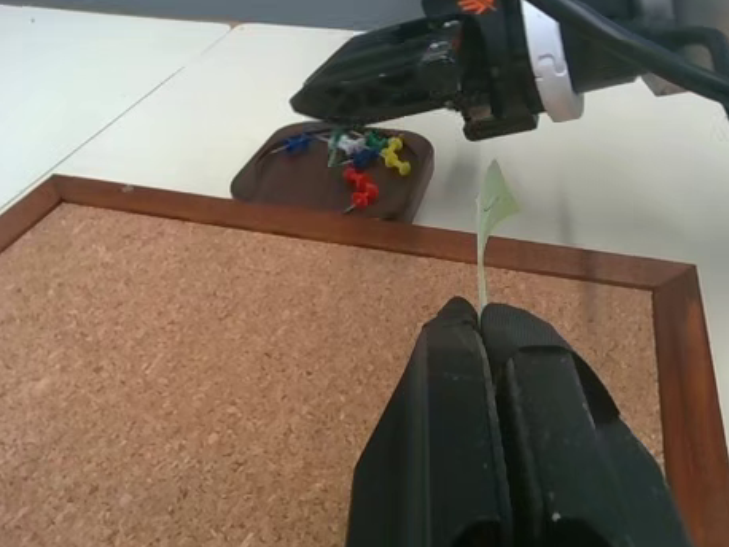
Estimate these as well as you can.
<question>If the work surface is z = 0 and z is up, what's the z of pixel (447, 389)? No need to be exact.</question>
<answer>~11 centimetres.</answer>
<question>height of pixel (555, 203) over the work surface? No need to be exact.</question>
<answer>~0 centimetres.</answer>
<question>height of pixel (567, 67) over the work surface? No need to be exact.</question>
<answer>~9 centimetres.</answer>
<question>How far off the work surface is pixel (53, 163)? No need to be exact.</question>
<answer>~0 centimetres.</answer>
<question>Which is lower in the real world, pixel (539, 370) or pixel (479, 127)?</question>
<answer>Pixel (479, 127).</answer>
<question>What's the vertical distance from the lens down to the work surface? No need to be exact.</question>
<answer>~16 centimetres.</answer>
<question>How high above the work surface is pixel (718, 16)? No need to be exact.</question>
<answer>~10 centimetres.</answer>
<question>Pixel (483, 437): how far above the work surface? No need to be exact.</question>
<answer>~11 centimetres.</answer>
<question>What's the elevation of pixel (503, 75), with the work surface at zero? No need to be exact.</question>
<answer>~8 centimetres.</answer>
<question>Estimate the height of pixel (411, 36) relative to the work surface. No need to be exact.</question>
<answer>~9 centimetres.</answer>
